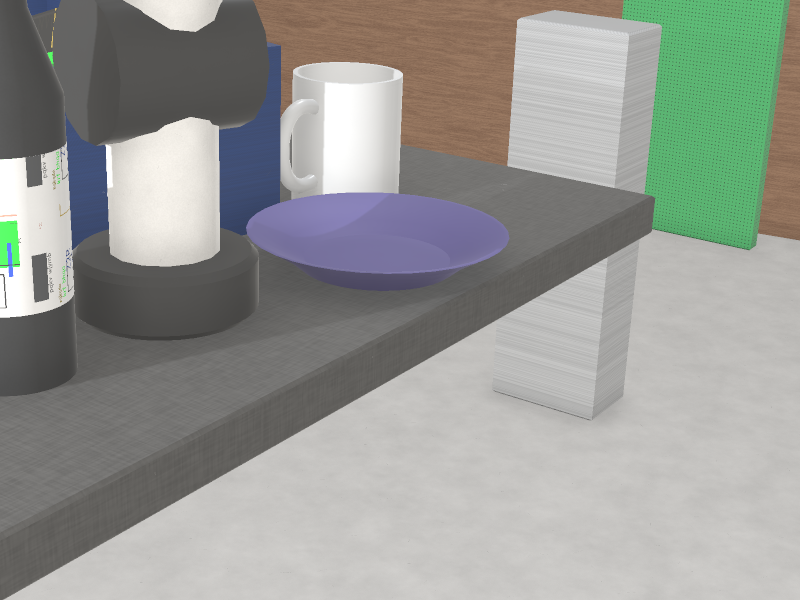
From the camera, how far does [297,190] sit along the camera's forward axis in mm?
906

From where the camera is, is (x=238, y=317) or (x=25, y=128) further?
(x=238, y=317)

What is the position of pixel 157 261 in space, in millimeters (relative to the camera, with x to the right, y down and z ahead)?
(-127, -20, 714)

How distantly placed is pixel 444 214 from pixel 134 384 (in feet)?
0.951

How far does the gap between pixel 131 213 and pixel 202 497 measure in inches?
53.76

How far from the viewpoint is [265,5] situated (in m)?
3.753

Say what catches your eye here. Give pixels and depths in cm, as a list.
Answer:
- plate [377, 238]: 87.1 cm

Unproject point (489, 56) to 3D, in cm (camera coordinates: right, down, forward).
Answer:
(23.1, -62.9, 351.3)

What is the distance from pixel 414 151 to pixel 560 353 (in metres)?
1.258

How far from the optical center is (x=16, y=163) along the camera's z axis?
60.5cm

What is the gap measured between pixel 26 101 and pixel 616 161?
163.8cm

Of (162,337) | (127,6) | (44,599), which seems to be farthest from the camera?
(44,599)

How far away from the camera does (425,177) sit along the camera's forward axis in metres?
1.026

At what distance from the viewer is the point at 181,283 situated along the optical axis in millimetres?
700

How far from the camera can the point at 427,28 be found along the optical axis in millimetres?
3564

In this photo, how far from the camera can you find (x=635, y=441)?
7.384 ft

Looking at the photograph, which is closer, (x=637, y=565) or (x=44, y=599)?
(x=44, y=599)

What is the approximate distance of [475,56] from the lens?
11.581 ft
